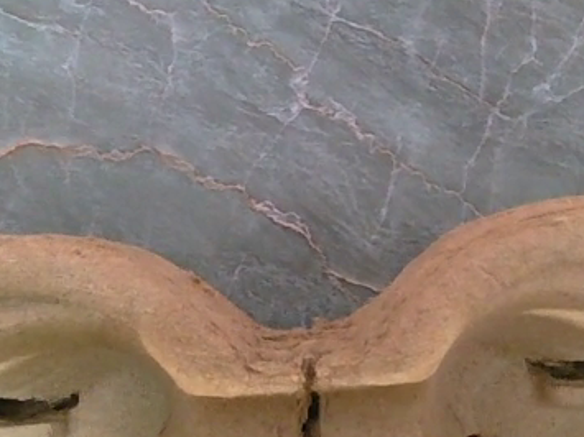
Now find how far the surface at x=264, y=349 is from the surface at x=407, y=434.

Around 0.021 meters.

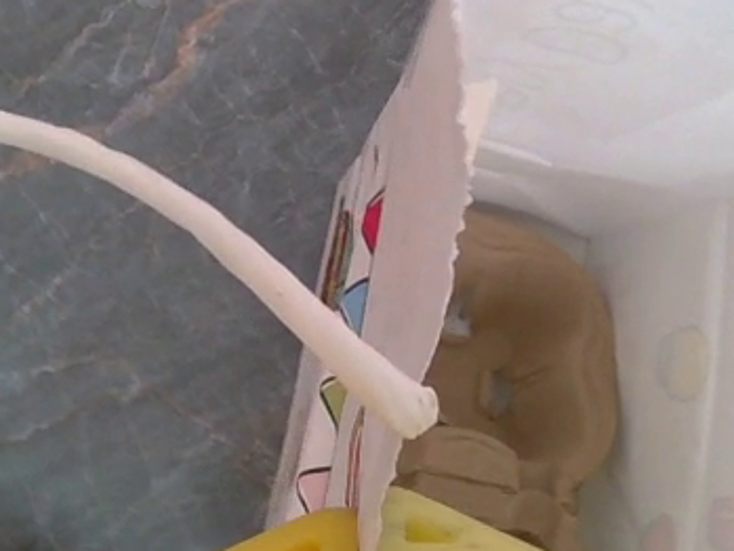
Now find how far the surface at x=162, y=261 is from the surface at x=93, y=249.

Around 0.028 meters.

